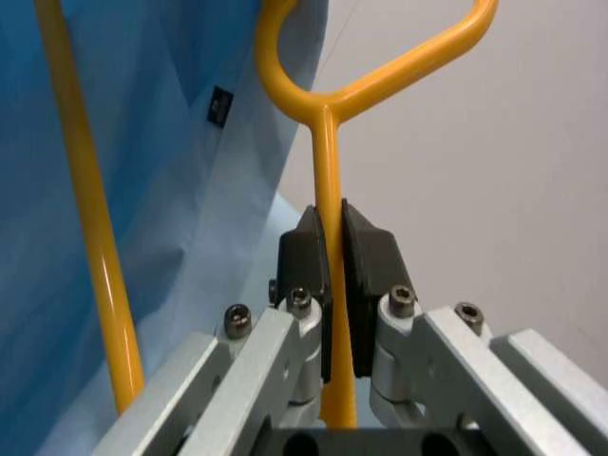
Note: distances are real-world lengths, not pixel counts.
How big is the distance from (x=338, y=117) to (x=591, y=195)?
615mm

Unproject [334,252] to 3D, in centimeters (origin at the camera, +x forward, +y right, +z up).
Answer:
(12.4, 1.3, -0.7)

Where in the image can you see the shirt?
[143,142]

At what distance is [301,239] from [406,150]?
1.705 feet

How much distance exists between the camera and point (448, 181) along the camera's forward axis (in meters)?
0.57

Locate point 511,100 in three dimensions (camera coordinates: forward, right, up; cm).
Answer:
(54.1, 37.0, 17.0)

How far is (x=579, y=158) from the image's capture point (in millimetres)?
523

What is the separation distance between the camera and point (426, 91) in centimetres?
56.8

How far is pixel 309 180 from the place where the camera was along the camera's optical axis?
2.045ft

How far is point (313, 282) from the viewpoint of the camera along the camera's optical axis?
9.6 centimetres

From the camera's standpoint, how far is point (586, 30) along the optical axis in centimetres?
51.3

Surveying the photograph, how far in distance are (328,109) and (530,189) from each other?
56.8 cm

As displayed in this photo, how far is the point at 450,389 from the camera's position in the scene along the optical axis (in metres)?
0.07

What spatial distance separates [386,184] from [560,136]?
0.30 meters

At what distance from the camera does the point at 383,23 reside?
1.886ft
